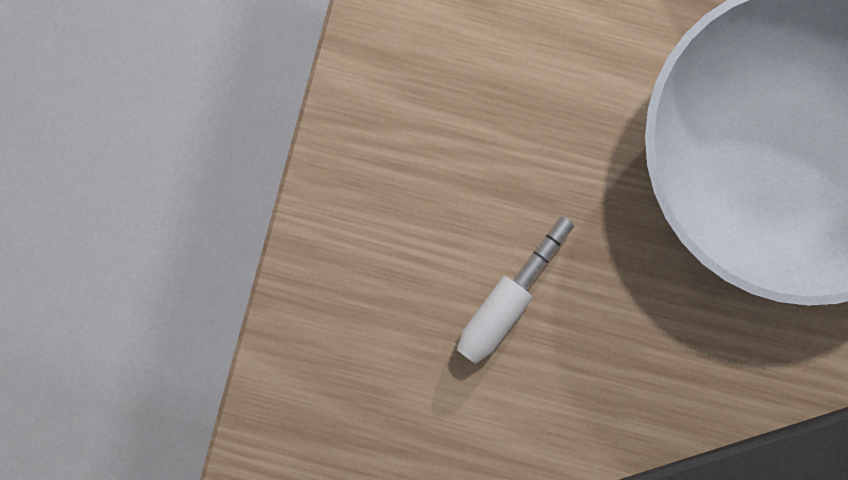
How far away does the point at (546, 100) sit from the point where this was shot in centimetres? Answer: 36.1
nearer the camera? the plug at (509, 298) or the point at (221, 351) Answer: plug at (509, 298)
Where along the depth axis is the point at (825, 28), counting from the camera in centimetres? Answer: 34.5
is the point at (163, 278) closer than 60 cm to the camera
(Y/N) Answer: N
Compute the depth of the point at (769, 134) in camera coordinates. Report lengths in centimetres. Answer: 35.6
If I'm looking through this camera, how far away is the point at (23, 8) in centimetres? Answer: 116.3
